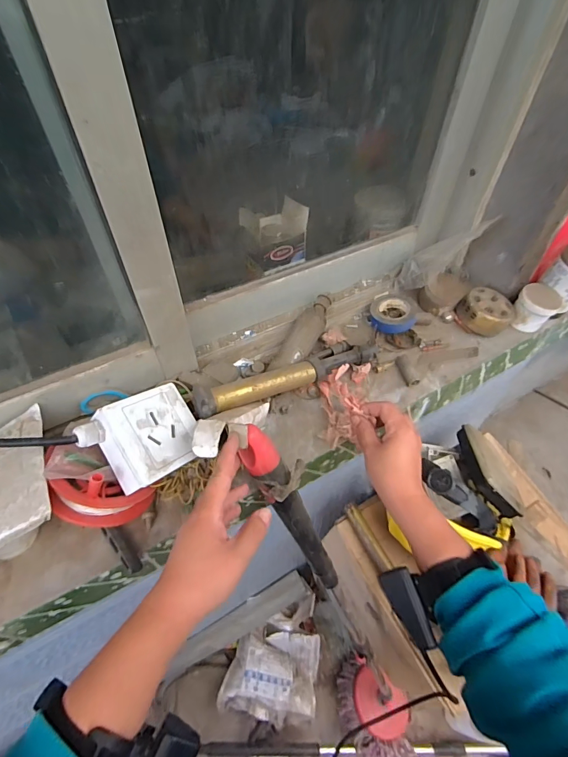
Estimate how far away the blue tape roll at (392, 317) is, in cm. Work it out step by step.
Edge pixels: (369, 311), (417, 311)
Real size ≈ 7.3 cm
Size in the image = 417 - 369 = 48 px
Focal length ≈ 390 px
Depth = focal length · real size / size in the image = 390 · 7.3 / 48 = 59.3 cm
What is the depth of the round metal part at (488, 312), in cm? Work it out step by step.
Edge pixels: (454, 312), (514, 312)
Real size ≈ 9.3 cm
Size in the image = 514 - 454 = 60 px
Depth = focal length · real size / size in the image = 390 · 9.3 / 60 = 60.5 cm
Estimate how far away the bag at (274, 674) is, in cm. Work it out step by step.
Edge pixels: (217, 696), (315, 696)
Real size ≈ 26.8 cm
Size in the image = 315 - 217 = 98 px
Depth = focal length · real size / size in the image = 390 · 26.8 / 98 = 106.7 cm
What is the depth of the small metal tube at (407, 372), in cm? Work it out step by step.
Edge pixels: (399, 356), (414, 385)
Real size ≈ 4.7 cm
Size in the image = √((414 - 399)² + (385 - 356)²) = 33 px
Depth = focal length · real size / size in the image = 390 · 4.7 / 33 = 55.5 cm
